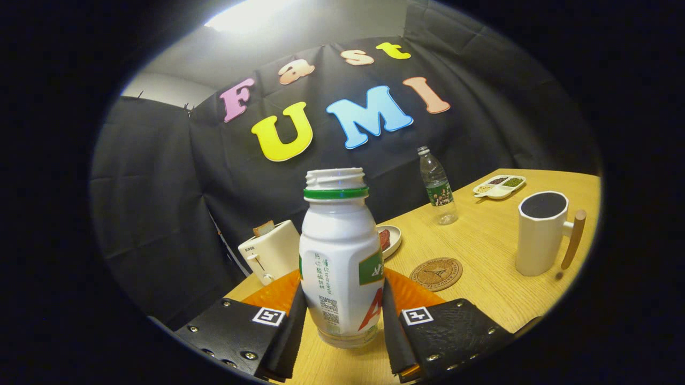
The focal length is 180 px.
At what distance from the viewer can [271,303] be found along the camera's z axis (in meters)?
0.078

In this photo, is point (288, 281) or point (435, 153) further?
point (435, 153)

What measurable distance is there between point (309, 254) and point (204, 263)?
0.895 meters

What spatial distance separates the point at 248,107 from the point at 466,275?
120.4 centimetres

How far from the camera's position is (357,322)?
92 millimetres

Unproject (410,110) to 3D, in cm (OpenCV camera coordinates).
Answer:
(31.2, -50.2, 71.9)

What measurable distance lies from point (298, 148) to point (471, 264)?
0.810 metres

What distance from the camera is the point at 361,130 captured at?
74.8cm

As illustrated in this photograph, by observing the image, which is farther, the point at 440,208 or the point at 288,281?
the point at 440,208

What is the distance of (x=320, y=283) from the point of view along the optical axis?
9.0cm

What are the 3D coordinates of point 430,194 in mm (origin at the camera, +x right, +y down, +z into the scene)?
(198, -12, 384)

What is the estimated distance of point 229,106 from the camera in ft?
2.506

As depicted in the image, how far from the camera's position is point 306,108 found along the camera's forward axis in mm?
770

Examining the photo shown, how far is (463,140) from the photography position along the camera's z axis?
0.691 metres

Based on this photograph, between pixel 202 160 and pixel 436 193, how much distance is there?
1.138 m

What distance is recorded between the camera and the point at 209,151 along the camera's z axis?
75.0 cm

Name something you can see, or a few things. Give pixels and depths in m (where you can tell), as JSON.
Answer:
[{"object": "divided snack tray", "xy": [500, 186]}, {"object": "wooden table", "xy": [492, 252], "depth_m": 0.187}, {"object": "cream toaster", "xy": [270, 252], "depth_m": 0.380}, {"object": "white cup", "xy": [540, 232]}, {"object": "clear water bottle", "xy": [438, 187]}, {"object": "round cork coaster", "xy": [436, 274], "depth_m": 0.212}]
